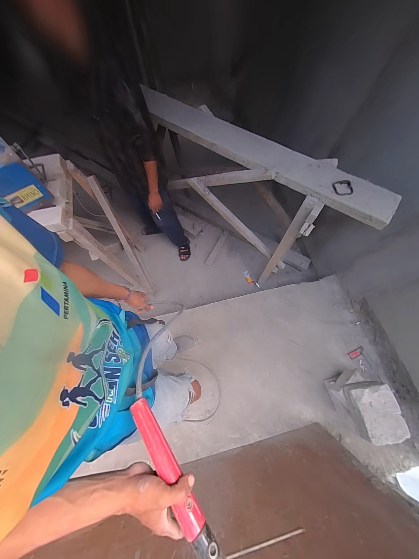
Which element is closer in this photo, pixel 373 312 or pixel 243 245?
pixel 373 312

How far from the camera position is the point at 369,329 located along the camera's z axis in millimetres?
1294

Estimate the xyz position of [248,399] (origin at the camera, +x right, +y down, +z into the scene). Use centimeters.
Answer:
(25.9, 78.9, 120.7)

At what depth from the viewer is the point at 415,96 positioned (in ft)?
3.51

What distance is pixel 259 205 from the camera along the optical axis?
5.090ft

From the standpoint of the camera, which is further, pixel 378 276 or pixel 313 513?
pixel 378 276

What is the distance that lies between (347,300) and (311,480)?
3.767ft

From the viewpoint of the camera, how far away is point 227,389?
1.24 metres

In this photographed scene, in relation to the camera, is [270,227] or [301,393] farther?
[270,227]

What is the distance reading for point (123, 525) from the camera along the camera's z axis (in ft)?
2.64

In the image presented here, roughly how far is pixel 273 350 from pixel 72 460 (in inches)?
50.34

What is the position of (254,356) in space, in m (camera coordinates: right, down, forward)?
(0.326, 0.549, 1.320)

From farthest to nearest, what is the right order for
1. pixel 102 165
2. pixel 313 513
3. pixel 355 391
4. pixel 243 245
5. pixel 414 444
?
pixel 102 165, pixel 243 245, pixel 414 444, pixel 355 391, pixel 313 513

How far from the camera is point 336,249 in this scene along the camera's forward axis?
5.116ft

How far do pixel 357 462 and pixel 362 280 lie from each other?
3.530 ft

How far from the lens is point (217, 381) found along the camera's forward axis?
1.26m

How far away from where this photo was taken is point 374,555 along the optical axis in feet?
1.78

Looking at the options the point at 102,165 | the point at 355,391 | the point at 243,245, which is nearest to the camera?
the point at 355,391

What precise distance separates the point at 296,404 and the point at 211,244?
151.8 centimetres

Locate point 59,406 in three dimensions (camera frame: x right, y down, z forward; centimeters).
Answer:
(-16.9, 14.3, 20.8)

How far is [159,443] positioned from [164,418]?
0.696 ft

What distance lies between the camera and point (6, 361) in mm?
159

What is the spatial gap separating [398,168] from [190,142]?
1574 mm
